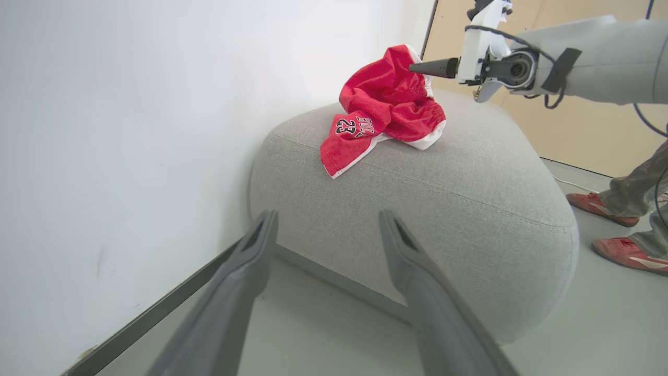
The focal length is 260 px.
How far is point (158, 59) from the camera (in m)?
0.32
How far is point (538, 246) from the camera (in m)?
0.33
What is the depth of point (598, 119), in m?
1.42
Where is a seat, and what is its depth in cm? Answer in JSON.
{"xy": [459, 172], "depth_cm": 38.1}
